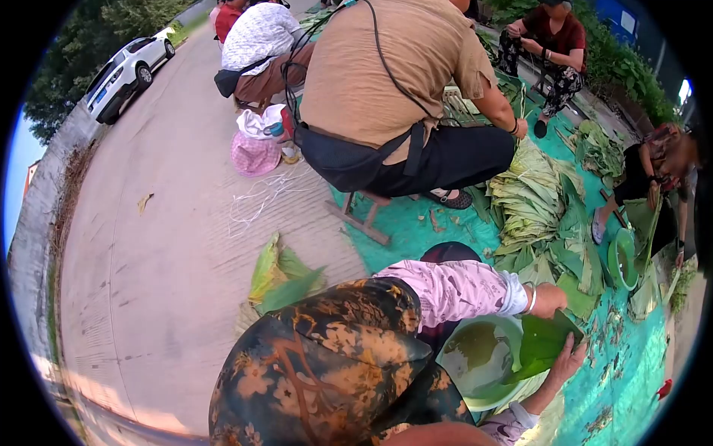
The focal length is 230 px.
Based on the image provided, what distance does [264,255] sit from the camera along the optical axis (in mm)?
902

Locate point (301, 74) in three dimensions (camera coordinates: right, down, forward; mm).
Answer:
(-158, -423, 549)

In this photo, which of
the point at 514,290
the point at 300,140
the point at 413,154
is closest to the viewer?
the point at 514,290

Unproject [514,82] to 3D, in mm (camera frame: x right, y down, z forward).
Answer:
(1184, -1055, 1191)

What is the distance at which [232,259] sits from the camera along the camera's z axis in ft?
3.007

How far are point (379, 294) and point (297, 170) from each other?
3.180ft

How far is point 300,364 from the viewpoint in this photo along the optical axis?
11.8 centimetres

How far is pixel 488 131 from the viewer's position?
516 millimetres

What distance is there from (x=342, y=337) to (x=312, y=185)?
0.974m

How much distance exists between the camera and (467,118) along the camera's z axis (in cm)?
74.0

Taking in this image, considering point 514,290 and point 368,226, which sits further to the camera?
point 368,226

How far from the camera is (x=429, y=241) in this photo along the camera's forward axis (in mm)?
865

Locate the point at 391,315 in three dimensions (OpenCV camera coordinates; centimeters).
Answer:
(3.5, 9.2, 21.7)

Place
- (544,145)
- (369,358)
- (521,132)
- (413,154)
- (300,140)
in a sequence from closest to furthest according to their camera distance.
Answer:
(369,358), (413,154), (300,140), (521,132), (544,145)

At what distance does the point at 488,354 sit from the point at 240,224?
1.187 meters

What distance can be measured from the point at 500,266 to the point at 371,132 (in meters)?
0.697

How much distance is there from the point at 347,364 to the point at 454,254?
0.329 meters

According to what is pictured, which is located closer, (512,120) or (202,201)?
(512,120)

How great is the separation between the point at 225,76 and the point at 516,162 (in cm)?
140.8

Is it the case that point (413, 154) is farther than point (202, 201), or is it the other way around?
point (202, 201)

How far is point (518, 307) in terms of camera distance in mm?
302

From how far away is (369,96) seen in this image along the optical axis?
398 mm

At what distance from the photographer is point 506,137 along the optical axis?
51.6cm
